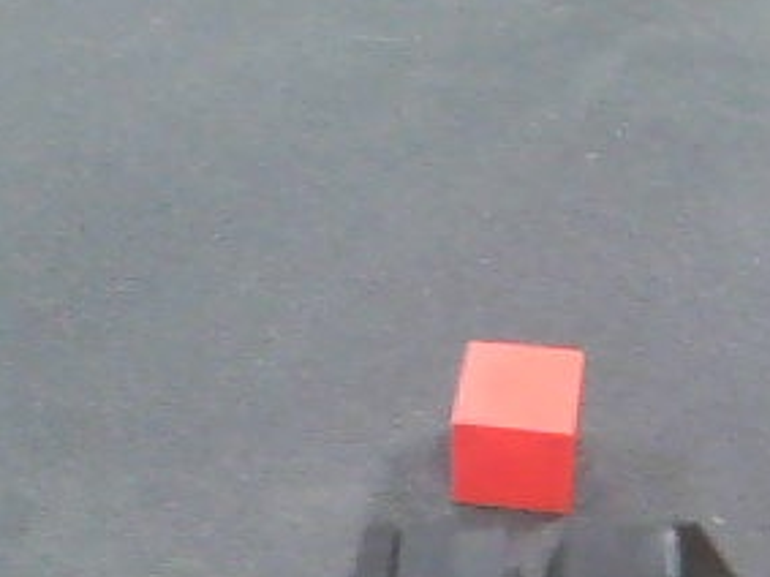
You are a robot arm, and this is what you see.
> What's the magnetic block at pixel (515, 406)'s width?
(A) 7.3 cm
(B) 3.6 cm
B
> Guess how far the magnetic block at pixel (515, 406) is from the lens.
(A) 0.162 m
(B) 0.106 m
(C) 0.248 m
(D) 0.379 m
D
